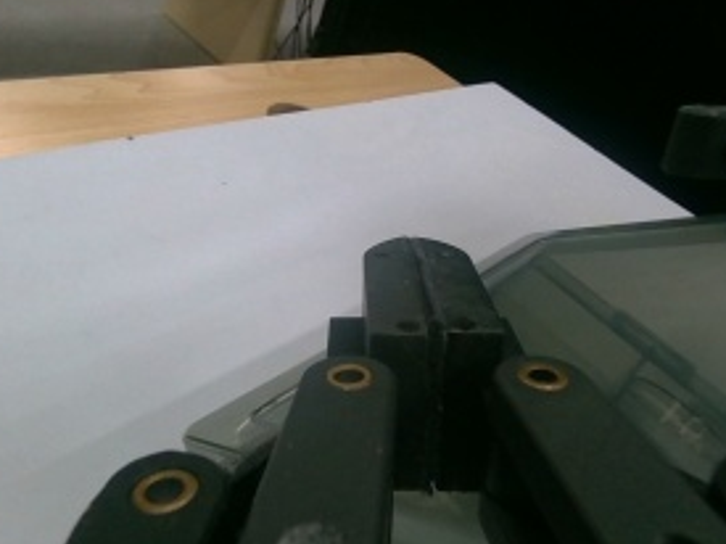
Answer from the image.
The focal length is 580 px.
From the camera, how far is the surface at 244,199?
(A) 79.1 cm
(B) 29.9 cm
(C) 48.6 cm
(B) 29.9 cm
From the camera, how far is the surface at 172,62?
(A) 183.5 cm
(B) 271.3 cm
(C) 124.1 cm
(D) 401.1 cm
(A) 183.5 cm
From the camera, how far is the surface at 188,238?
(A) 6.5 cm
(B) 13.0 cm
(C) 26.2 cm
(C) 26.2 cm
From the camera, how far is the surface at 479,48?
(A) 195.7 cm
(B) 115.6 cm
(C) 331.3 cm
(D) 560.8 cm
(B) 115.6 cm
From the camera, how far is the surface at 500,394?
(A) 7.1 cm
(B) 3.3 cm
(A) 7.1 cm
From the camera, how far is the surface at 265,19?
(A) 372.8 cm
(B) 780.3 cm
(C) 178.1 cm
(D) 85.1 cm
(C) 178.1 cm
